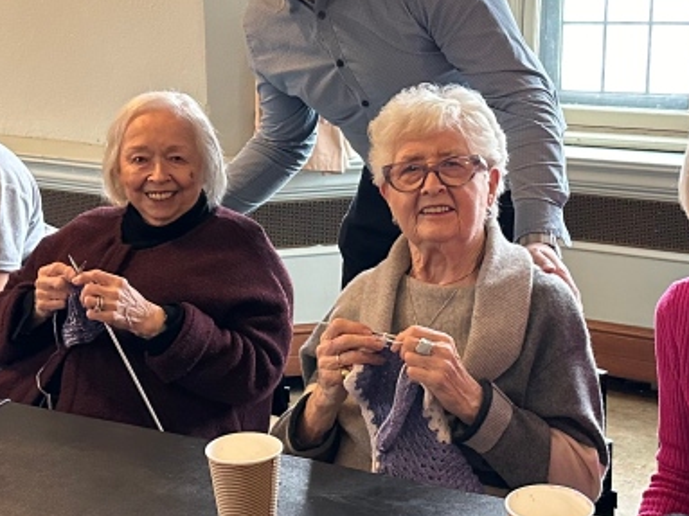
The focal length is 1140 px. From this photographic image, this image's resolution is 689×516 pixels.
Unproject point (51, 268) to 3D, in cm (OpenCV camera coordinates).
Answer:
(-49, 2, 191)

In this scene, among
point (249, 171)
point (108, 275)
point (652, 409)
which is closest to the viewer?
point (108, 275)

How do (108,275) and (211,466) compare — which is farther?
(108,275)

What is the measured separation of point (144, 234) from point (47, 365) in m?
0.30

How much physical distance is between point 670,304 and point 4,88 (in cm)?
321

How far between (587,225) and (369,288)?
2.25m

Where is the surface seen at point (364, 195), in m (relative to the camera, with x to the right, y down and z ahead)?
(0.04, -0.13, 2.28)

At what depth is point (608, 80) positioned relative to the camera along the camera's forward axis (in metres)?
4.16

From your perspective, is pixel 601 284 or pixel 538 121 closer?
pixel 538 121

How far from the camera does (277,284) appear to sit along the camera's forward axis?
2034 millimetres

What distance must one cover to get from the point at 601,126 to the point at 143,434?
2.87 meters

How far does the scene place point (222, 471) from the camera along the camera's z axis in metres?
1.28

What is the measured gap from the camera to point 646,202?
377 cm

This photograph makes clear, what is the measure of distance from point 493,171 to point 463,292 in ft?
0.65

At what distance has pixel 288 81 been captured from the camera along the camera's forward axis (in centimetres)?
240

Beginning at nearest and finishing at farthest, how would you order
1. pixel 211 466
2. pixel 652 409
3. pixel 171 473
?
pixel 211 466, pixel 171 473, pixel 652 409

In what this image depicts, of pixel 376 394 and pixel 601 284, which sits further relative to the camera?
pixel 601 284

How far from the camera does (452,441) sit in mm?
1596

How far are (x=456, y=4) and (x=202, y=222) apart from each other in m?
0.62

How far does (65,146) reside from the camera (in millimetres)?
4103

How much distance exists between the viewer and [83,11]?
3.96 metres

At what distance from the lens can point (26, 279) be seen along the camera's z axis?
2.16 m

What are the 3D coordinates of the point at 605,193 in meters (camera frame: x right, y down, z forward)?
(0.87, -0.22, 3.82)
